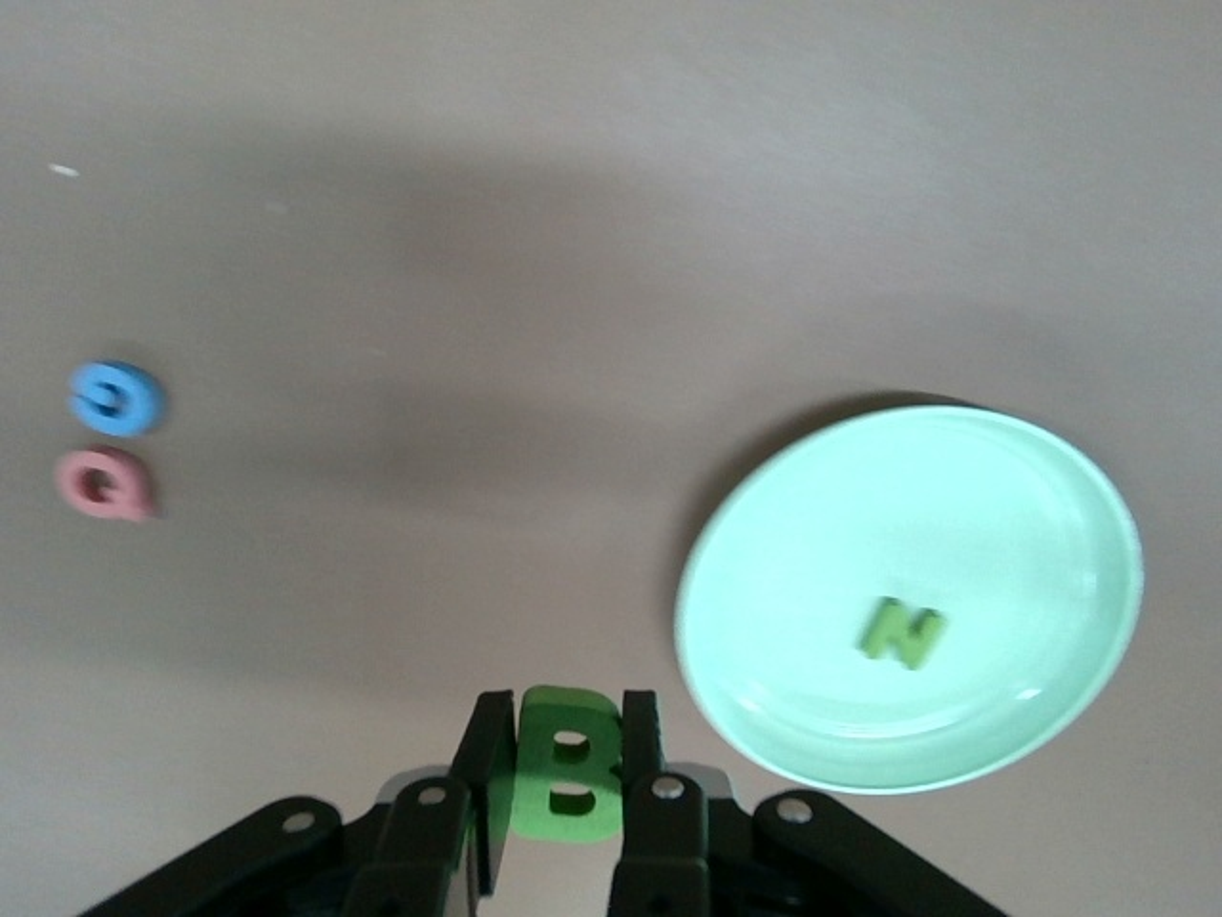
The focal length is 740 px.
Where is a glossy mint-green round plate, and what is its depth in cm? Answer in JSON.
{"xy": [909, 600], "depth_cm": 34.1}
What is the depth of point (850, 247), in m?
0.289
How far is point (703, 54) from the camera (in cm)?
26.6
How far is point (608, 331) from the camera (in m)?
0.303
